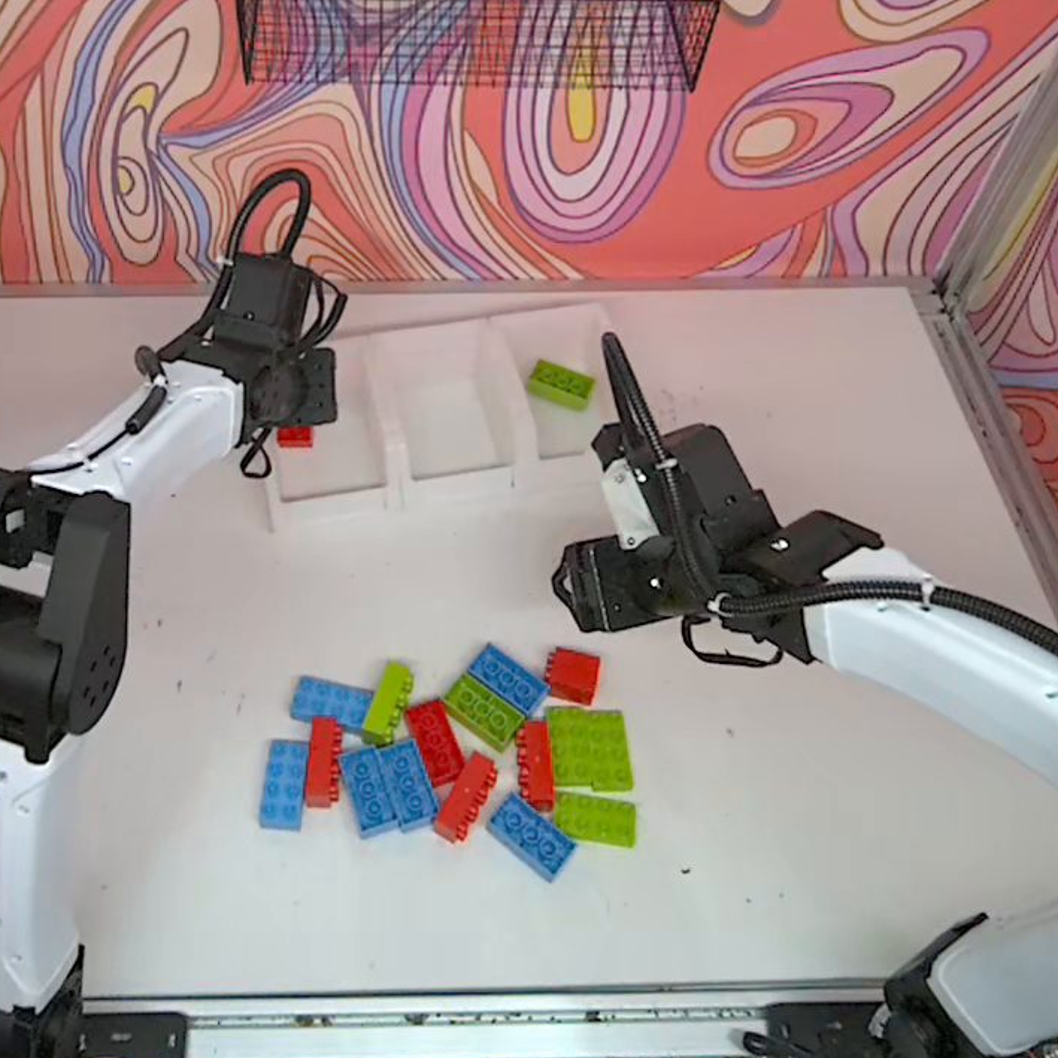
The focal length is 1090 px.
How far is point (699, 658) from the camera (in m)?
0.75
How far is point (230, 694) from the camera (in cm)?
92.6
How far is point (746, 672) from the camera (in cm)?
71.9
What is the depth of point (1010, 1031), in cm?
60.9
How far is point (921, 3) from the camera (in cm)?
103.4
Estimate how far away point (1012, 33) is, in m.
1.05
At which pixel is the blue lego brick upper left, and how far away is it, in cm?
(346, 705), 90.8 cm
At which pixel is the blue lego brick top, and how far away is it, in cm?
(515, 684), 91.8 cm
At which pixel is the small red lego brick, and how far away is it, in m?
(569, 673), 0.928 m
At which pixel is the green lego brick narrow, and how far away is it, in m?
(396, 679), 0.910 m
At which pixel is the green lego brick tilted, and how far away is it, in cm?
(497, 720), 89.5 cm
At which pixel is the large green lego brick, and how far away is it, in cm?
(590, 745), 89.4 cm
